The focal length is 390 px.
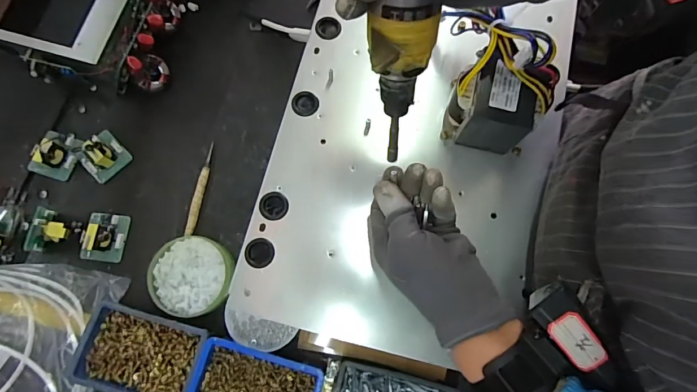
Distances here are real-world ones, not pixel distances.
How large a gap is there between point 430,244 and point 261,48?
18.08 inches

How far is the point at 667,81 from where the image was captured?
283mm

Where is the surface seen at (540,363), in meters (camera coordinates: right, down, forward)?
(0.132, 0.115, 0.267)

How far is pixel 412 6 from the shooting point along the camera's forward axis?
0.664 feet

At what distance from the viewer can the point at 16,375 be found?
18.65 inches

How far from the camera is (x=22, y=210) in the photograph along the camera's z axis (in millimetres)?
543

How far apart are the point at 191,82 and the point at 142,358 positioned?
1.290ft

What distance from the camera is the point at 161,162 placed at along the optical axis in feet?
1.86

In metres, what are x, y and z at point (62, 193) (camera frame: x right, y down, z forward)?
(-0.408, -0.004, 0.555)

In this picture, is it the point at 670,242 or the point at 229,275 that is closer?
the point at 670,242

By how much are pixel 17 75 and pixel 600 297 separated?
30.60 inches

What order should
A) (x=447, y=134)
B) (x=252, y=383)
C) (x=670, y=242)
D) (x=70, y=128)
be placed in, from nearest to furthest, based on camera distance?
(x=670, y=242) < (x=447, y=134) < (x=252, y=383) < (x=70, y=128)

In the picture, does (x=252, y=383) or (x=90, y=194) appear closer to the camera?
(x=252, y=383)

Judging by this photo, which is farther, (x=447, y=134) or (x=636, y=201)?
(x=447, y=134)

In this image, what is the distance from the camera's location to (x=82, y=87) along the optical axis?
23.35 inches

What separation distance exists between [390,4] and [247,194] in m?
0.41

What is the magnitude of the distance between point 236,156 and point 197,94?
124mm

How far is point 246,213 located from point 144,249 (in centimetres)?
14.6

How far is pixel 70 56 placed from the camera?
0.54 m

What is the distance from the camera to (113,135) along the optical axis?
57.1 centimetres

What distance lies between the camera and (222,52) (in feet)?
2.03

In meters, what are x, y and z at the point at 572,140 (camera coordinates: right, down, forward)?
(0.212, -0.052, 0.367)

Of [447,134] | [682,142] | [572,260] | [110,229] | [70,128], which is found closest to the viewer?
[682,142]
